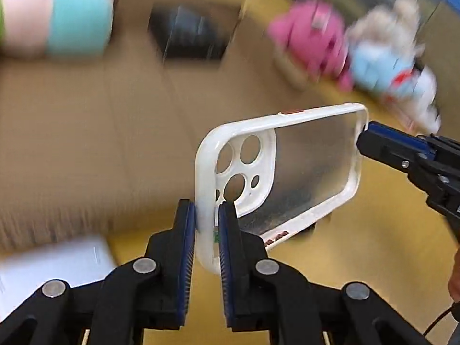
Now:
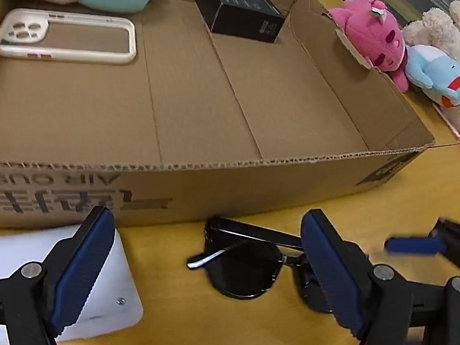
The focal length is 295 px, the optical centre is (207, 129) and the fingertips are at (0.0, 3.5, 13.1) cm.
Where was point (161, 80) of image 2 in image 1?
[123, 113]
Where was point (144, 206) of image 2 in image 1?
[124, 222]
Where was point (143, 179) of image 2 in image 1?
[122, 206]
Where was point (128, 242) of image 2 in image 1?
[114, 247]
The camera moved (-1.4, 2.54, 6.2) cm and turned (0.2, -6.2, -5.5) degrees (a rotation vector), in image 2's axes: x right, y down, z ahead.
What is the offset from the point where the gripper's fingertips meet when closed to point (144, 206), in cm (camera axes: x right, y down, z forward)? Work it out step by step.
Same point in image 1: (124, 222)
Lens distortion: too large to triangulate
Estimated depth ≈ 15.5 cm
Right of the camera ≈ -3.4 cm
Down from the camera ≈ 4.3 cm
From the fingertips = (right, down, depth) − fingertips = (-3.4, 4.3, 15.5) − (0.0, 3.5, 13.1) = (-3.4, 0.8, 2.4) cm
If I closed now, would that point be between the fingertips? no
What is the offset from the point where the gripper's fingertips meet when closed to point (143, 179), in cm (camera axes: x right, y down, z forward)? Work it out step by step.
Same point in image 1: (122, 206)
Lens distortion: too large to triangulate
Estimated depth ≈ 12.7 cm
Right of the camera ≈ -2.8 cm
Down from the camera ≈ 2.3 cm
From the fingertips = (right, down, depth) − fingertips = (-2.8, 2.3, 12.7) − (0.0, 3.5, 13.1) = (-2.8, -1.2, -0.4) cm
If I closed now, would that point be between the fingertips? maybe
